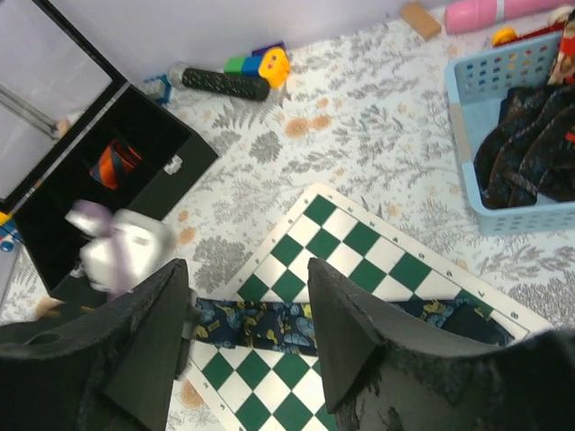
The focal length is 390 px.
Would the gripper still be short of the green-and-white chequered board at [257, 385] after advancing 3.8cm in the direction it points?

yep

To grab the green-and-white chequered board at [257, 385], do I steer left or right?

right

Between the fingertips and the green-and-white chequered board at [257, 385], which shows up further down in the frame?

the green-and-white chequered board at [257, 385]

